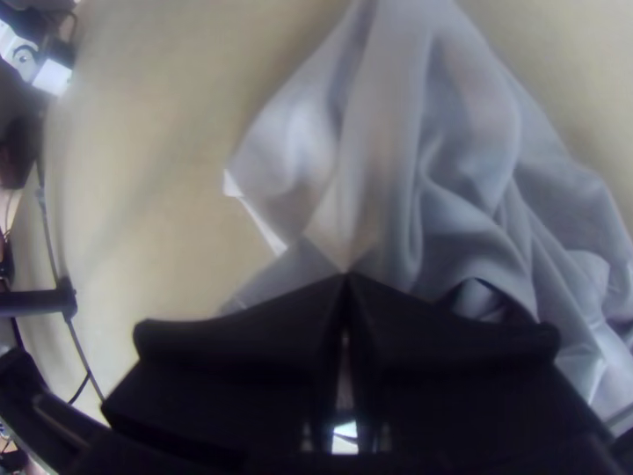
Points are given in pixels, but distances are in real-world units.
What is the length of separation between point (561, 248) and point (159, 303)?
27.6cm

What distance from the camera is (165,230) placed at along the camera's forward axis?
21.4 centimetres

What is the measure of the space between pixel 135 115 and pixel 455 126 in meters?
0.267

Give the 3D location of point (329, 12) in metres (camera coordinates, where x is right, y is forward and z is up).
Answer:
(0.005, 0.174, 0.160)

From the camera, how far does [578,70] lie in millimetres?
122

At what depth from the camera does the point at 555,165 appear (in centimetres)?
12.0

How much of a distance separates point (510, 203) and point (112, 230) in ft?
1.019

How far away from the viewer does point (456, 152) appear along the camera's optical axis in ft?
0.465

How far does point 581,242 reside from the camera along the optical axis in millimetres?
115

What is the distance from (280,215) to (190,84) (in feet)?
0.466

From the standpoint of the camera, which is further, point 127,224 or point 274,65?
point 127,224

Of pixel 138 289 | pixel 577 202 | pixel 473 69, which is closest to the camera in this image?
pixel 577 202

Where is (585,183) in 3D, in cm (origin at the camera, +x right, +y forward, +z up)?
(14.5, 11.4, 2.5)

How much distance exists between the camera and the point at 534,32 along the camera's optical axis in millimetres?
130

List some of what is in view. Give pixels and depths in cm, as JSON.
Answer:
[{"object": "t-shirt", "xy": [462, 149], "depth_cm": 14.1}]

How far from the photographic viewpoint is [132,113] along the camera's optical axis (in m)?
0.231

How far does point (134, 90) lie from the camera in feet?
0.764

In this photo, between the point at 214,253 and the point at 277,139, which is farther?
the point at 214,253
